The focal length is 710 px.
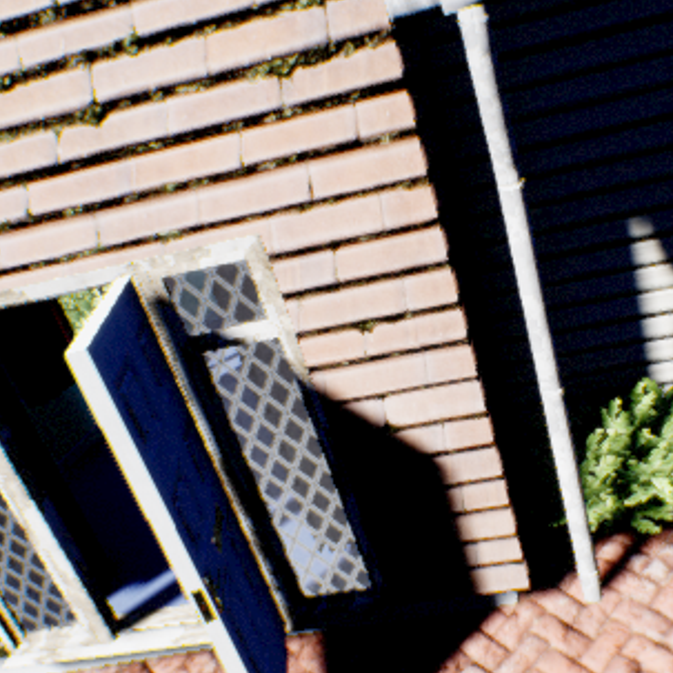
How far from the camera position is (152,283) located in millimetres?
3565

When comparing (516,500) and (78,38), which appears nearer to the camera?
(78,38)

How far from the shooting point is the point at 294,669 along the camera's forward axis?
4.21 m

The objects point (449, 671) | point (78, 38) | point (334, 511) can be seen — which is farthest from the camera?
point (334, 511)

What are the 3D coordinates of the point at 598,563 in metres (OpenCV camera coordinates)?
(1.60, 1.38, 4.06)

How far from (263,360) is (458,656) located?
1.97m

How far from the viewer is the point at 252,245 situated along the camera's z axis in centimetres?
337

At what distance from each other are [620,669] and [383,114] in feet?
9.54

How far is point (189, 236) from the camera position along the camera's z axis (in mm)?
3435

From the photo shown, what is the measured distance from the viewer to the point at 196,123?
126 inches

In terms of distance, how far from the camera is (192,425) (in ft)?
12.3

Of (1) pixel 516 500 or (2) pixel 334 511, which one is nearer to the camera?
(1) pixel 516 500

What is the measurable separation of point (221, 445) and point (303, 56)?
197 cm

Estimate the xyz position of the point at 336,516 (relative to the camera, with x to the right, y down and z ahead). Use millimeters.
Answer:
(33, 1125, 4455)

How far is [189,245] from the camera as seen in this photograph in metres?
3.45

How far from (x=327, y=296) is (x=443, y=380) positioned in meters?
0.69

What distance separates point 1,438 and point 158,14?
242cm

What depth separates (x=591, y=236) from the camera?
13.4 feet

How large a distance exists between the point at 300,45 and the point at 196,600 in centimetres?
227

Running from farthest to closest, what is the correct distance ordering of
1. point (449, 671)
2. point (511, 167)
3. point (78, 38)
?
point (449, 671), point (78, 38), point (511, 167)

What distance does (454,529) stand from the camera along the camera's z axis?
12.4ft

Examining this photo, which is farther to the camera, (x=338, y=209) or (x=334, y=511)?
(x=334, y=511)

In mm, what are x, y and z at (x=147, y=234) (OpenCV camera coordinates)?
(-822, -460, 3479)
